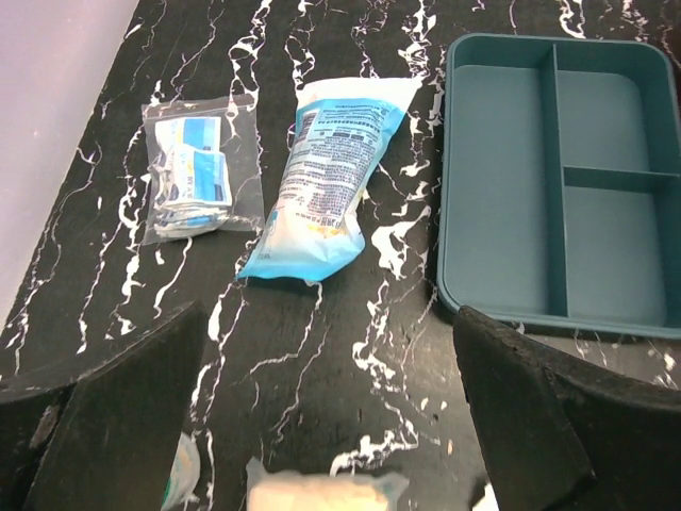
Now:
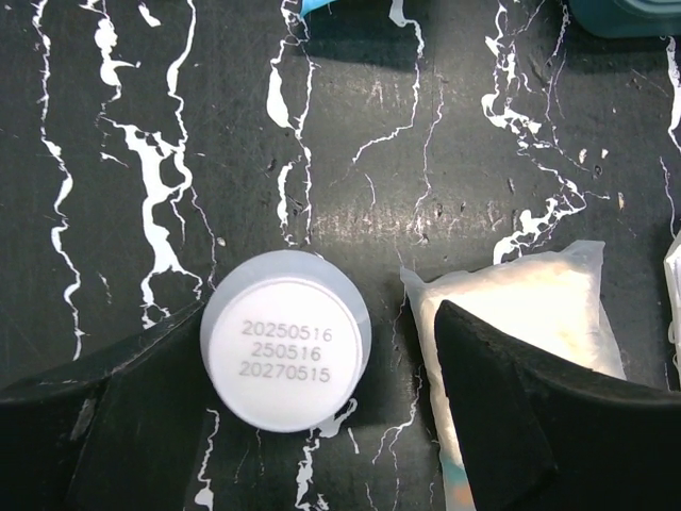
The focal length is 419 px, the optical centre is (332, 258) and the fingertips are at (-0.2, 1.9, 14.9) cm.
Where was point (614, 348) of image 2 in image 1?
out of view
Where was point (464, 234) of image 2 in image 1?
[313, 443]
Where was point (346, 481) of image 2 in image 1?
out of view
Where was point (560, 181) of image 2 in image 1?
[400, 420]
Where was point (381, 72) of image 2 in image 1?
[287, 314]
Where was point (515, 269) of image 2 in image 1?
[328, 484]
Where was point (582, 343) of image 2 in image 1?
out of view
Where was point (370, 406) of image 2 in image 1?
out of view
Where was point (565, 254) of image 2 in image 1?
[375, 482]
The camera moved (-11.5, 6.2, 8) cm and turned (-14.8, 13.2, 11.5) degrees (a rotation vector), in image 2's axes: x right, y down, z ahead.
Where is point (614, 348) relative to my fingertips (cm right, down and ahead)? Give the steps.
Match in image 1: out of view, so can't triangulate
Estimated depth ≈ 17.2 cm
Right of the camera ≈ 11.7 cm
Down from the camera ≈ 3.8 cm
From the fingertips = (right, down, depth) - fingertips = (11.7, 3.8, 17.2) - (-0.2, 1.9, 14.9) = (11.9, 1.9, 2.3) cm
Between the fingers? no
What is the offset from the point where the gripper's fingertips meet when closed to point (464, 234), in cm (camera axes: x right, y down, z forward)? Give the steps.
Match in image 1: (313, 443)
Lens distortion: small
Corrected for the turn = (313, 443) rotated by (14.8, -13.2, -11.5) degrees = (245, 337)
Shift in x = 245 - 464 = -219 px
Pixels from centre = 245 - 332 = -87 px
Depth = (focal length · move right - pixels from centre · move ahead) / shift = (419 · (-11.5) - (-87) · 8) / (-219) = (-4818.5 - (-696)) / (-219) = -4122.5 / (-219) = 18.8 cm
Right of the camera = (x - centre x) · depth / focal length = (464 - 332) · 18.8 / 419 = 5.9 cm
Down from the camera = (y - centre y) · depth / focal length = (234 - 258) · 18.8 / 419 = -1.1 cm
From the fingertips = (right, down, depth) - fingertips = (5.9, -1.1, 18.8) - (-0.2, 1.9, 14.9) = (6.1, -3.0, 3.9) cm
Between the fingers? no
